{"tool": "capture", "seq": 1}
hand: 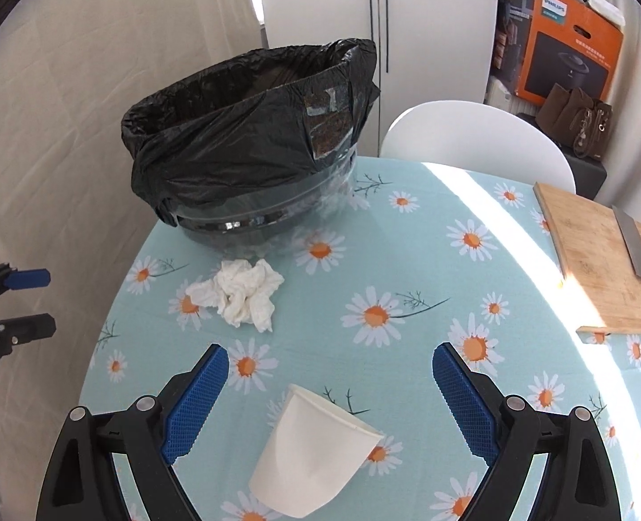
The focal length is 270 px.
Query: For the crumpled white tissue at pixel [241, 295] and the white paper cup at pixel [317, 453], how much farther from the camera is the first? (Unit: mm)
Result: 104
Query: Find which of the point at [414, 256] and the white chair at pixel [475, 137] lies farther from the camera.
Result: white chair at pixel [475, 137]
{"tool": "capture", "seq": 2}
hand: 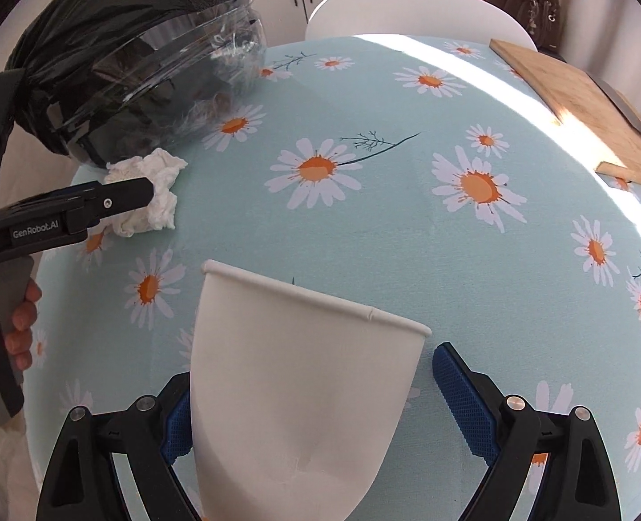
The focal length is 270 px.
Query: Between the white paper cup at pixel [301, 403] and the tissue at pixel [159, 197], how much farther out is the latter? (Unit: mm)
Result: 78
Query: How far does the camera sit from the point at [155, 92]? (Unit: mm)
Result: 137
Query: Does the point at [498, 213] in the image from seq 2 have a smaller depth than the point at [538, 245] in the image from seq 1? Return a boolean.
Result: true
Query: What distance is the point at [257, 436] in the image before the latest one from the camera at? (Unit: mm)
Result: 197
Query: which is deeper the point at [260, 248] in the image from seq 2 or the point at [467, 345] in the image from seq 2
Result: point at [260, 248] in the image from seq 2
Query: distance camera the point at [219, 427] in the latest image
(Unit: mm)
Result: 71
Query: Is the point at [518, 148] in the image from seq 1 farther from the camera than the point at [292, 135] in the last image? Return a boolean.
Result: true
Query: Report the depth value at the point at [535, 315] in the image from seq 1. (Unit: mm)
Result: 226
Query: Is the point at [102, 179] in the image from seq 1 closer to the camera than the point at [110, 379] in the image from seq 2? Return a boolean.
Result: false
